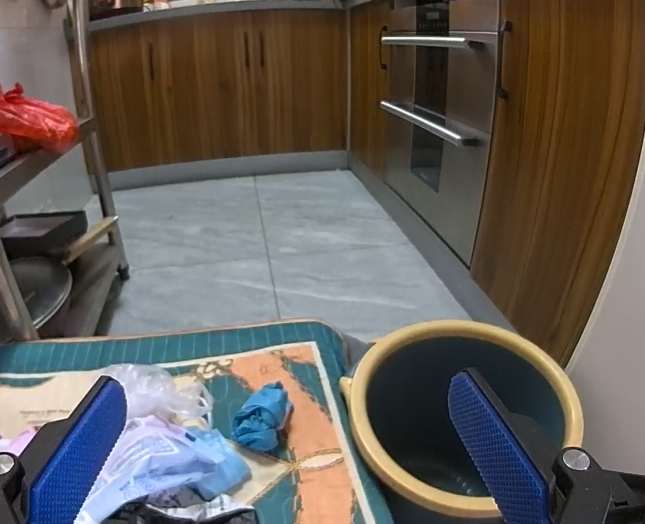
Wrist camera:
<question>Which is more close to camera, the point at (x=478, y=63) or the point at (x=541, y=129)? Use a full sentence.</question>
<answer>In this photo, of the point at (x=478, y=63) and the point at (x=541, y=129), the one closer to the camera is the point at (x=541, y=129).</answer>
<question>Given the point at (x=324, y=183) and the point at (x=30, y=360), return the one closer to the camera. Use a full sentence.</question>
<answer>From the camera's viewpoint, the closer of the point at (x=324, y=183) and the point at (x=30, y=360) is the point at (x=30, y=360).</answer>
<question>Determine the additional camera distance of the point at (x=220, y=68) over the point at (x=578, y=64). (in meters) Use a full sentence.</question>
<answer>The depth offset of the point at (x=220, y=68) relative to the point at (x=578, y=64) is 1.034 m.</answer>
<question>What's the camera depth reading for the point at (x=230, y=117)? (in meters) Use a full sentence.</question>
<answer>As far as I can tell, the point at (x=230, y=117) is 1.612 m from the camera.</answer>
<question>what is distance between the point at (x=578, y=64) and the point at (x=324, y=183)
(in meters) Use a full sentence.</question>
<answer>The point at (x=578, y=64) and the point at (x=324, y=183) sit about 1.279 m from each other.</answer>
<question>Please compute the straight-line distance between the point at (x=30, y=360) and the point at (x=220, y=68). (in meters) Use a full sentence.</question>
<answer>The straight-line distance between the point at (x=30, y=360) and the point at (x=220, y=68) is 1.423 m.</answer>
